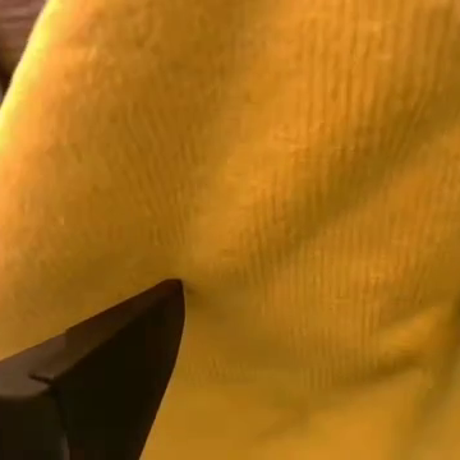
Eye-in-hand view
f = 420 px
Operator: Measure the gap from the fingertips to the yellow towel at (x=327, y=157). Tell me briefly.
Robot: From the fingertips, the distance to the yellow towel at (x=327, y=157) comes to 0.041 m.
